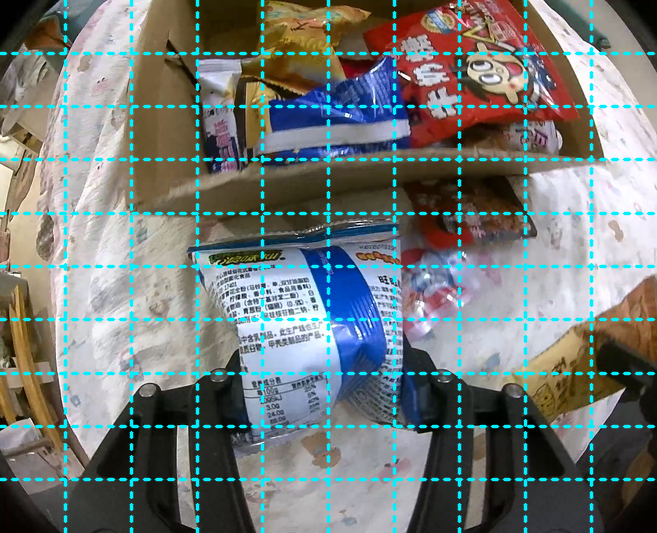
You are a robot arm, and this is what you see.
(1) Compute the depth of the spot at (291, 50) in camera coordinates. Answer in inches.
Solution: 4.1in
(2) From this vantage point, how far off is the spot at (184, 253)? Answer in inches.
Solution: 5.6in
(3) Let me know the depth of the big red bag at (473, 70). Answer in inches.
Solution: 3.8in
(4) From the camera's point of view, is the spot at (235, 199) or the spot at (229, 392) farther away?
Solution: The spot at (235, 199)
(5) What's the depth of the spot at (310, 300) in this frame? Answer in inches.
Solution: 3.1in
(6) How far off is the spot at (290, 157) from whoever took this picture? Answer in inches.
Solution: 4.4in
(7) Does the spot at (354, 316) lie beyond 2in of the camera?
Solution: Yes
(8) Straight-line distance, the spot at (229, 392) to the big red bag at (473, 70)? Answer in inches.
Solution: 7.6in
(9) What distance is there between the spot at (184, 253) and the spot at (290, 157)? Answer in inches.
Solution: 3.6in
